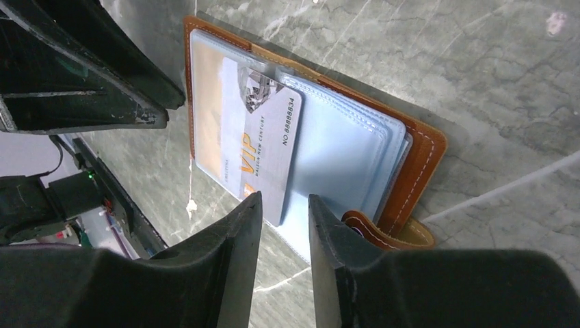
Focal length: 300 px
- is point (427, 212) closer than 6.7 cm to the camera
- nope
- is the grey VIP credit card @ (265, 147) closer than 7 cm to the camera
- nope
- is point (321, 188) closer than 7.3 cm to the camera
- nope
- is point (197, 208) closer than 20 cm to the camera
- nope
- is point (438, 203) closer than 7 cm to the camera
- nope
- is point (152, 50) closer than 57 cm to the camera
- yep
